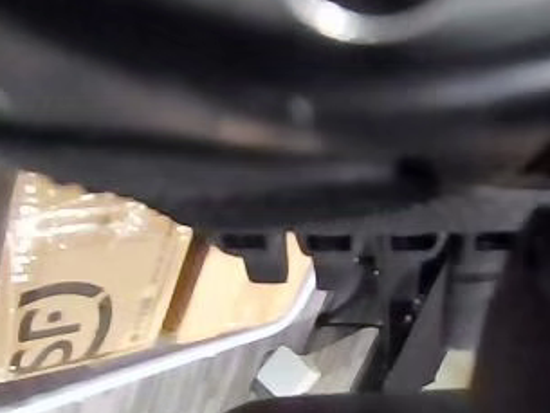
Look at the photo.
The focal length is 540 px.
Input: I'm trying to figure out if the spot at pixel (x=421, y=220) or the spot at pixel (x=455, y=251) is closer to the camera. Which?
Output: the spot at pixel (x=421, y=220)
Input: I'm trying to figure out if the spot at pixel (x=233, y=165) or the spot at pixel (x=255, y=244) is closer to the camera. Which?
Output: the spot at pixel (x=233, y=165)
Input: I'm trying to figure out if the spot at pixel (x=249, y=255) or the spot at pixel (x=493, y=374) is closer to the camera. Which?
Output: the spot at pixel (x=493, y=374)
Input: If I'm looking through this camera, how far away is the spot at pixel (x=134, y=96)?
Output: 5.5 centimeters
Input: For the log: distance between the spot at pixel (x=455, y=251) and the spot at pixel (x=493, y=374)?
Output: 4.2 centimeters
